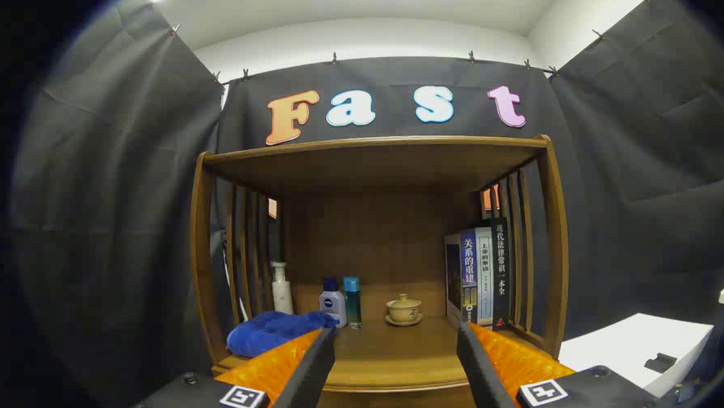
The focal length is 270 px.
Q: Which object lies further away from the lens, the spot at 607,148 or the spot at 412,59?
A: Farther: the spot at 412,59
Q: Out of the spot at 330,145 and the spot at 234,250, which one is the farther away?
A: The spot at 234,250, by depth.
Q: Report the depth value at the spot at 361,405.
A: It's 27.2 centimeters away.
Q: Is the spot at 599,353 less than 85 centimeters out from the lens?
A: Yes
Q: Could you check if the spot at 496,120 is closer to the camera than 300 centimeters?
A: Yes
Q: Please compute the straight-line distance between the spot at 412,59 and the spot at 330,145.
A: Roughly 144.4 centimeters in a straight line.
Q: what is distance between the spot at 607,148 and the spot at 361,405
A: Around 160.1 centimeters, point to point.
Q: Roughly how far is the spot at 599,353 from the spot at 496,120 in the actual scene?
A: About 133.7 centimeters, straight-line.
